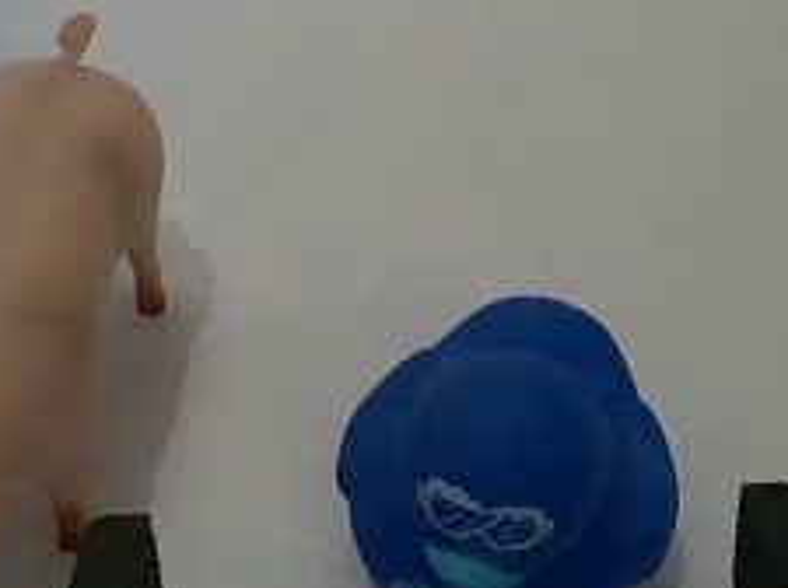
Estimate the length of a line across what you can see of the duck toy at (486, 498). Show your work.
Physical span: about 4.5 cm
Endpoints: (365, 565), (651, 410)
Apparent span = sqrt((651 - 365)^2 + (565 - 410)^2) = 325 px
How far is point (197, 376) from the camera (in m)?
0.221
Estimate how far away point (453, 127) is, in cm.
26.3
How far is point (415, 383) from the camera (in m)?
0.183
